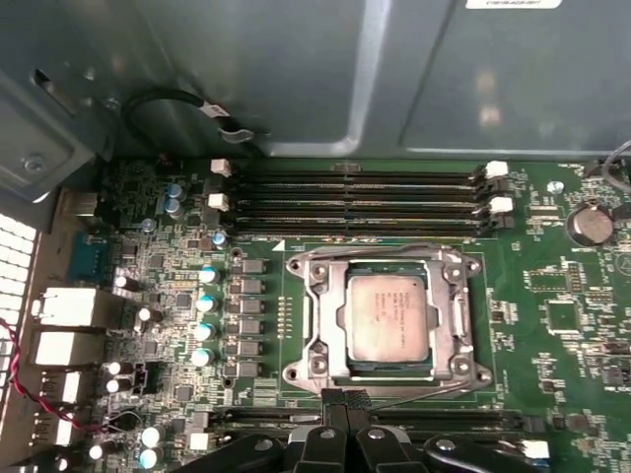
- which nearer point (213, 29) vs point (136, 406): point (213, 29)
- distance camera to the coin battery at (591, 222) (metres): 0.207
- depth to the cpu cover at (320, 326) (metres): 0.195
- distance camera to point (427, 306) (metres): 0.195
